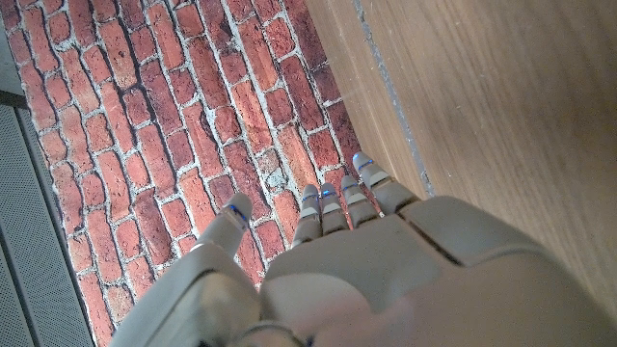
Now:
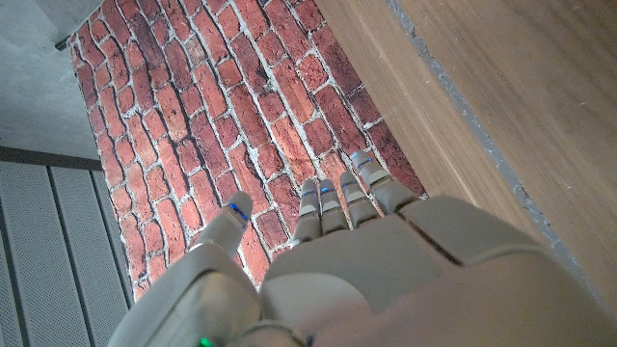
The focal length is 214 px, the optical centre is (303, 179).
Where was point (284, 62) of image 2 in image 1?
[251, 20]
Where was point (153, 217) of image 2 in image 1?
[93, 169]
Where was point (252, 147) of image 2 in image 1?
[209, 108]
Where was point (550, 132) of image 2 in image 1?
[442, 128]
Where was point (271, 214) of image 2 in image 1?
[224, 179]
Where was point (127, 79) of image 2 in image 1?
[61, 3]
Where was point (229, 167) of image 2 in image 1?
[183, 125]
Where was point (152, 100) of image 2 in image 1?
[94, 35]
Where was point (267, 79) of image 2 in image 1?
[231, 36]
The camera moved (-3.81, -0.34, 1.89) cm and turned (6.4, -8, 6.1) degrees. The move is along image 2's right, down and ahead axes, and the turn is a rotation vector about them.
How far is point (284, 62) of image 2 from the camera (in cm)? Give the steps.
Same point in image 1: (251, 20)
Lens distortion: small, but non-square pixels can throw off triangulation
Estimated depth ≈ 59.7 cm
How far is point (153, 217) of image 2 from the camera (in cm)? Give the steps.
Same point in image 1: (93, 169)
Lens distortion: small
Without the rotation = (93, 169) rotated by (-6.4, 8, -6.1) degrees = (145, 211)
Disparity in x = 145 − 153 = -8 px, too small to triangulate
Estimated depth ≈ 63.6 cm
